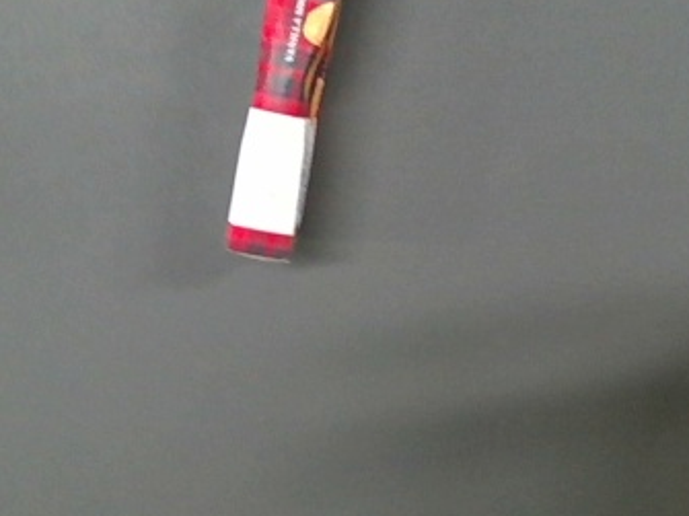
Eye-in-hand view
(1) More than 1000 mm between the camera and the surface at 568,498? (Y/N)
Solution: N
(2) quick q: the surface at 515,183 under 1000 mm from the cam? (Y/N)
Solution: Y
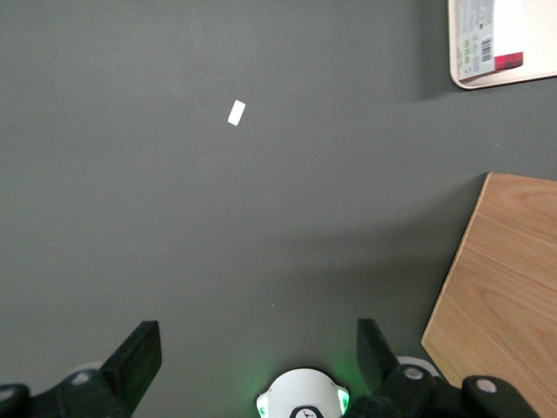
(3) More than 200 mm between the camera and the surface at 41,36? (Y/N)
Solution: Y
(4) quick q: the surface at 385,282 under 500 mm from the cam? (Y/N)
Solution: N
